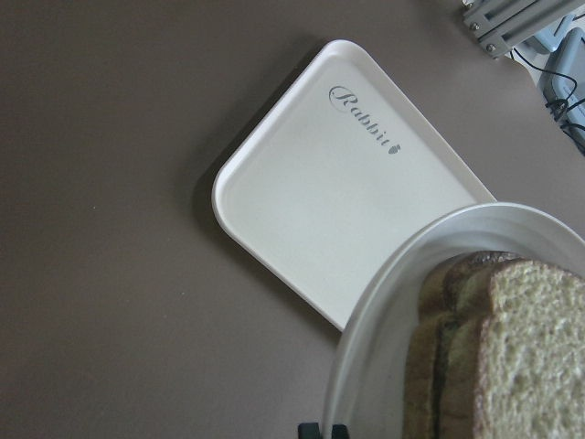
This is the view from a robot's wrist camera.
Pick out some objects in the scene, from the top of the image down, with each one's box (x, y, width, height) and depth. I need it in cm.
- white rectangular tray: [212, 40, 283, 290], 37.1 cm
- bread slice: [403, 252, 182, 187], 15.0 cm

